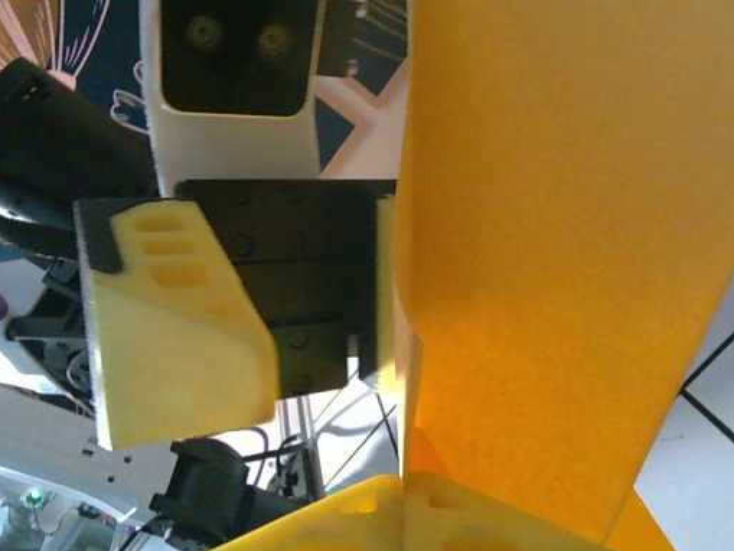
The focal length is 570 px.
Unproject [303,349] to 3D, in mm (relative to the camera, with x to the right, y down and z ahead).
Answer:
(-20, 23, 178)

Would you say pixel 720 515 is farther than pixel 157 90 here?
Yes

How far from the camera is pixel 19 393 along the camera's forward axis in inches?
16.61

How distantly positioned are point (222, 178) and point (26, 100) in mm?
92

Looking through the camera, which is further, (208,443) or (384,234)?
(208,443)

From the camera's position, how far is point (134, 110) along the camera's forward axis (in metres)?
0.626

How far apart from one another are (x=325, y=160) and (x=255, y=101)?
562mm

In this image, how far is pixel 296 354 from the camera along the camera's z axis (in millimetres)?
177

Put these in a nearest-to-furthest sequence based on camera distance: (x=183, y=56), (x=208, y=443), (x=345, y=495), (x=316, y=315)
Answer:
(x=345, y=495), (x=183, y=56), (x=316, y=315), (x=208, y=443)

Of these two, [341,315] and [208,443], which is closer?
[341,315]

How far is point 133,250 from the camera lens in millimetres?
115

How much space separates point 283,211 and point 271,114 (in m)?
0.028

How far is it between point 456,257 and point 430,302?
0.033ft

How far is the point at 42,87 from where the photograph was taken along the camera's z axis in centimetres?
21.2

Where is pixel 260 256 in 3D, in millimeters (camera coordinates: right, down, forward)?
(-31, -6, 169)

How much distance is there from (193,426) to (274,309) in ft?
0.251

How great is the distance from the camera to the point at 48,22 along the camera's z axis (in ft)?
1.899

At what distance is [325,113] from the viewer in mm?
694

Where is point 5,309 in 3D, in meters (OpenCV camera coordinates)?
(-0.184, 0.017, 0.294)

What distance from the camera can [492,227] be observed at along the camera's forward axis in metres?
0.108

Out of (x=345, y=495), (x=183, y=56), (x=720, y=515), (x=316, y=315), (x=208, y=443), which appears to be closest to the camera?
(x=345, y=495)

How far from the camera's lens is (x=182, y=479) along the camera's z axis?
46.4 cm

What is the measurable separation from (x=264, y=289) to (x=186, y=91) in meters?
0.058
